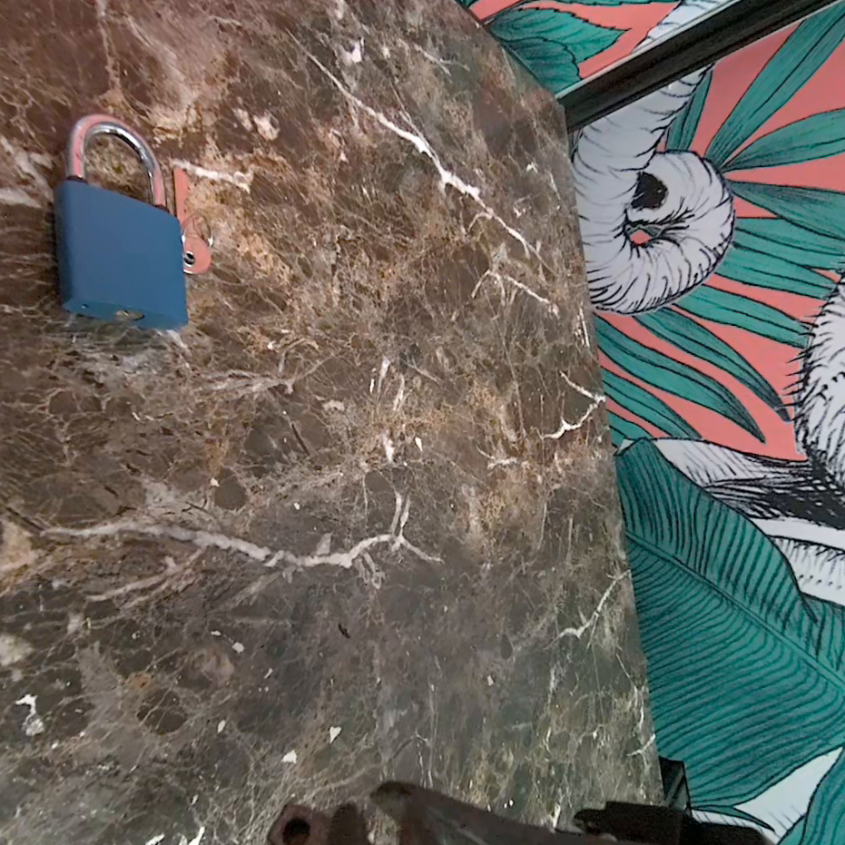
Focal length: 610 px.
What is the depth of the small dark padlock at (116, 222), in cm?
21.7
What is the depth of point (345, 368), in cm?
32.8
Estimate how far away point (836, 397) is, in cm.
59.9
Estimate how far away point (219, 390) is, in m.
0.263
